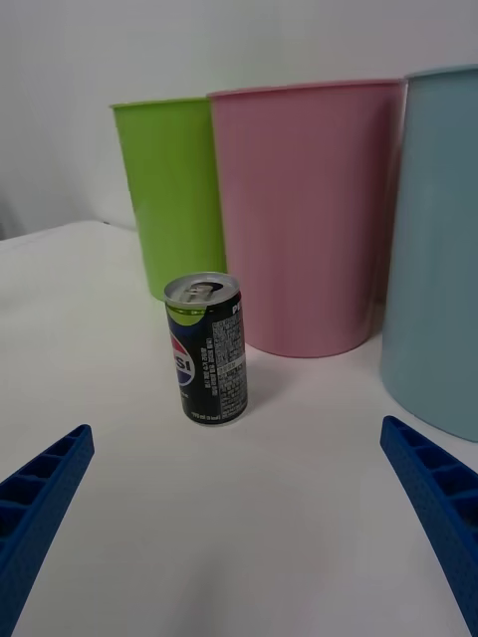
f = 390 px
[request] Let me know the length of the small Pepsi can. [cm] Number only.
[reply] 11.2
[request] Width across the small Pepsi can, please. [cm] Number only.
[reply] 5.0
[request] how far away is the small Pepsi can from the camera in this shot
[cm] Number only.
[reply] 25.2
